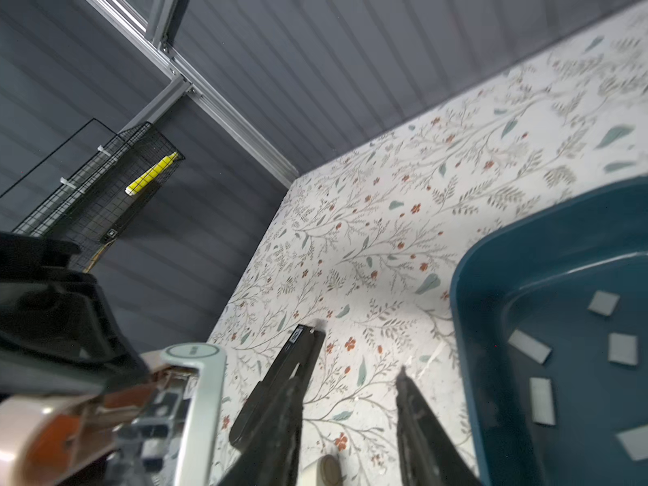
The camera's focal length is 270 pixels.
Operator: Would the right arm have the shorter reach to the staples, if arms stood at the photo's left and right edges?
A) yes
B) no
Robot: A
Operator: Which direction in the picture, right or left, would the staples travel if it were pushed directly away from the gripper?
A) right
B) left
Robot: A
